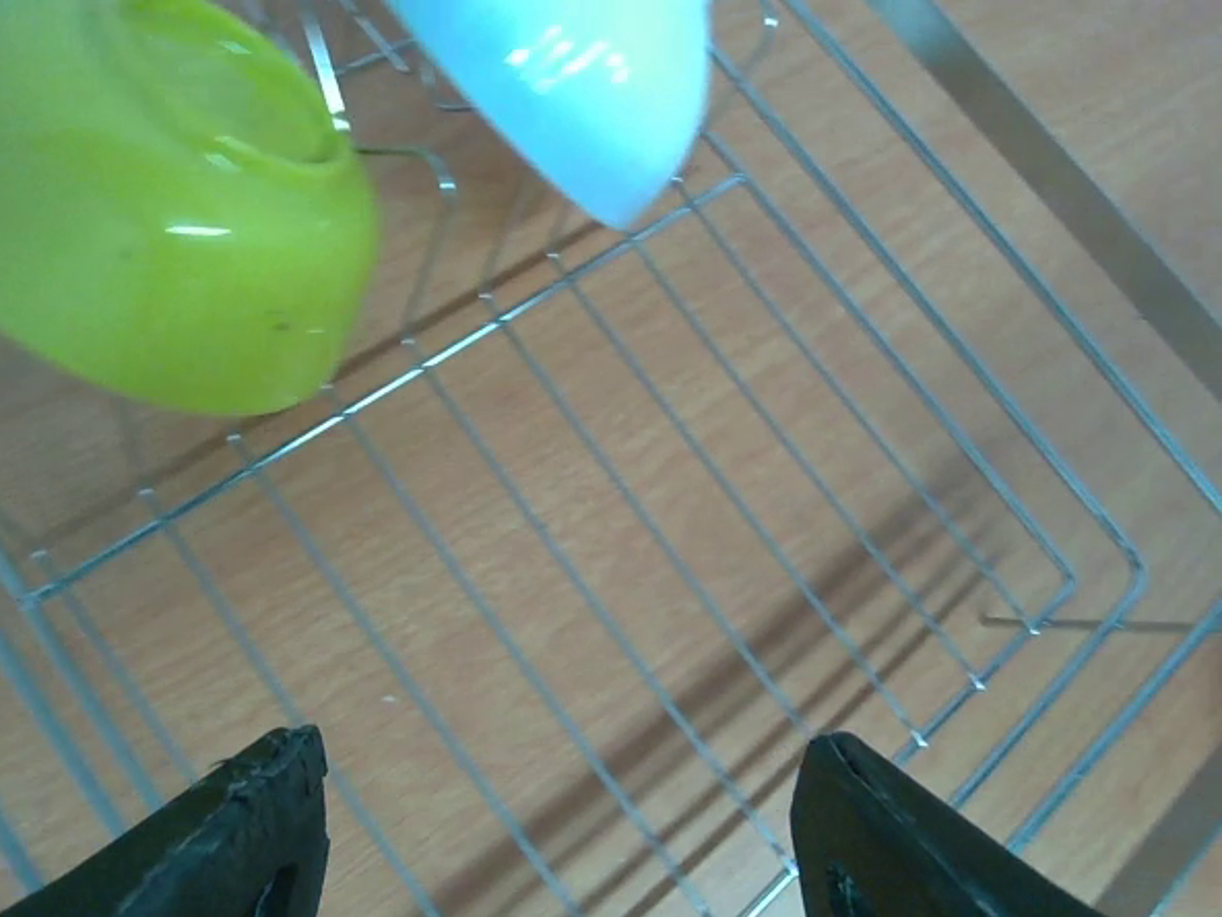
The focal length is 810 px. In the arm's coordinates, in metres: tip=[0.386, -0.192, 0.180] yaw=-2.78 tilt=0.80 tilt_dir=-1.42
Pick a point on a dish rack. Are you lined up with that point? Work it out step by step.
Dish rack: at (985, 589)
Spot straight below the gripper: (447, 763)
Error right in the image ~ 0.202 m
Error up in the image ~ 0.065 m
Image right, in the arm's axes = (cos(yaw), sin(yaw)) = (cos(-2.78), sin(-2.78)) = (-0.935, -0.354)
Image up, in the arm's axes = (-sin(yaw), cos(yaw)) = (0.354, -0.935)
Move = error right * image right + error up * image up = 0.202 * (-0.935, -0.354) + 0.065 * (0.354, -0.935) = (-0.166, -0.132) m
Target = tip + move = (0.386, -0.192) + (-0.166, -0.132) = (0.220, -0.324) m
Distance to move = sqrt((-0.166)**2 + (-0.132)**2) = 0.212 m
Lined up (within 0.02 m)? 0.212 >= 0.02, so no
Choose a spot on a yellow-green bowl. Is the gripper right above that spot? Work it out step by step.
Yellow-green bowl: at (137, 191)
Spot straight below the gripper: (447, 763)
Error right in the image ~ -0.076 m
Error up in the image ~ 0.107 m
Image right, in the arm's axes = (cos(yaw), sin(yaw)) = (cos(-2.78), sin(-2.78)) = (-0.935, -0.354)
Image up, in the arm's axes = (-sin(yaw), cos(yaw)) = (0.354, -0.935)
Move = error right * image right + error up * image up = -0.076 * (-0.935, -0.354) + 0.107 * (0.354, -0.935) = (0.109, -0.073) m
Target = tip + move = (0.386, -0.192) + (0.109, -0.073) = (0.495, -0.265) m
Distance to move = sqrt(0.109**2 + (-0.073)**2) = 0.131 m
Lined up (within 0.02 m)? 0.131 >= 0.02, so no
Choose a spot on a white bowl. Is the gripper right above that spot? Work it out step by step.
White bowl: at (591, 83)
Spot straight below the gripper: (447, 763)
Error right in the image ~ 0.019 m
Error up in the image ~ 0.164 m
Image right, in the arm's axes = (cos(yaw), sin(yaw)) = (cos(-2.78), sin(-2.78)) = (-0.935, -0.354)
Image up, in the arm's axes = (-sin(yaw), cos(yaw)) = (0.354, -0.935)
Move = error right * image right + error up * image up = 0.019 * (-0.935, -0.354) + 0.164 * (0.354, -0.935) = (0.040, -0.160) m
Target = tip + move = (0.386, -0.192) + (0.040, -0.160) = (0.426, -0.352) m
Distance to move = sqrt(0.040**2 + (-0.160)**2) = 0.165 m
Lined up (within 0.02 m)? 0.165 >= 0.02, so no
